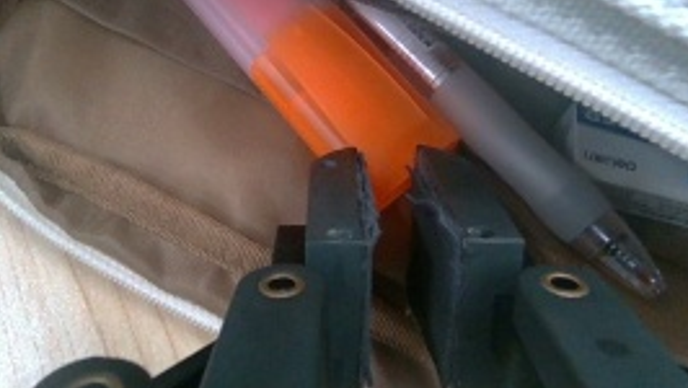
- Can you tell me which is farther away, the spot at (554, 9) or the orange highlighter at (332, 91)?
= orange highlighter at (332, 91)
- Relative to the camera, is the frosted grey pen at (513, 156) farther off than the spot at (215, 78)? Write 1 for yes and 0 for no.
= 0
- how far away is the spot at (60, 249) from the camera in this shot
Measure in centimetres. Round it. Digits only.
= 12
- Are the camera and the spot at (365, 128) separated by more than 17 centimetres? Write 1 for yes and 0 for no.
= 0
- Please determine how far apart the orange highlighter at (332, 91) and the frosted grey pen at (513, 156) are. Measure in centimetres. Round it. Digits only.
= 3
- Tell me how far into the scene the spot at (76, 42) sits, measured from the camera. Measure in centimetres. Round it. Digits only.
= 13
